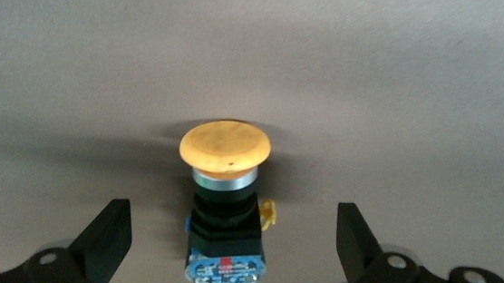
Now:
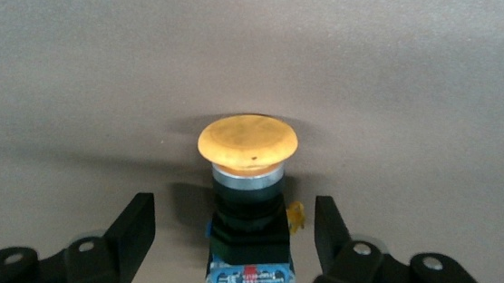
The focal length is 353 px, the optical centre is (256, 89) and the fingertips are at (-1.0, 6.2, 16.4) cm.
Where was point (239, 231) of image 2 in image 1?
[216, 227]
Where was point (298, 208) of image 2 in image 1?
[270, 205]
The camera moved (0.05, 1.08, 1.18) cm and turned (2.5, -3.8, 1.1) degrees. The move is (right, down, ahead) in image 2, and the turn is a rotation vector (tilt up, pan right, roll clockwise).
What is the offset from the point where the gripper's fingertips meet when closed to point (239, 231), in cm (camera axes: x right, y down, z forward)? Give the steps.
In image 1: (216, 227)
Lens distortion: small
With the camera's turn undone = (216, 227) rotated by (-2.5, 3.8, -1.1) degrees = (242, 245)
Shift in y = 245 - 231 = 14 px
Pixels from centre = 245 - 89 = 156 px
Depth = (focal length * move down - pixels from centre * move ahead) / shift = (353 * 1.08 - 156 * 1.18) / 14 = (381.24 - 184.08) / 14 = 197.16 / 14 = 14.1 cm
Right of the camera = (x - centre x) * depth / focal length = (239 - 256) * 14.1 / 353 = -0.7 cm
Down from the camera = (y - centre y) * depth / focal length = (231 - 89) * 14.1 / 353 = 5.7 cm
Offset = (right, down, depth) - fingertips = (-0.7, 5.7, 14.1) - (-1.0, 6.2, 16.4) = (0.3, -0.5, -2.3) cm
Would closing now pinch that exact spot? yes
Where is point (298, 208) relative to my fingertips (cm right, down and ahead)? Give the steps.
In image 1: (270, 205)
Lens distortion: small, but the point shifts too little to triangulate reliably
Estimated depth: about 15.8 cm
Right of the camera = (x - centre x) * depth / focal length = (298 - 256) * 15.8 / 353 = 1.9 cm
Down from the camera = (y - centre y) * depth / focal length = (208 - 89) * 15.8 / 353 = 5.3 cm
Offset = (right, down, depth) - fingertips = (1.9, 5.3, 15.8) - (-1.0, 6.2, 16.4) = (2.9, -0.9, -0.6) cm
Would closing now pinch that exact spot? maybe
